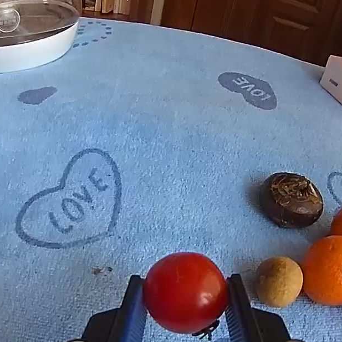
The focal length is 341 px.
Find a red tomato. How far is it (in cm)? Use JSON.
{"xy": [185, 293], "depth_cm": 10.7}
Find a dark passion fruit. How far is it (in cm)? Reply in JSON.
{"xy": [292, 199], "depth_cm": 20.5}
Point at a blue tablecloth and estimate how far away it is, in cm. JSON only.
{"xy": [23, 176], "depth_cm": 19.8}
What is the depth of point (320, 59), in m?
1.251
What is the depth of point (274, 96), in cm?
34.6
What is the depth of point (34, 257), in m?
0.161
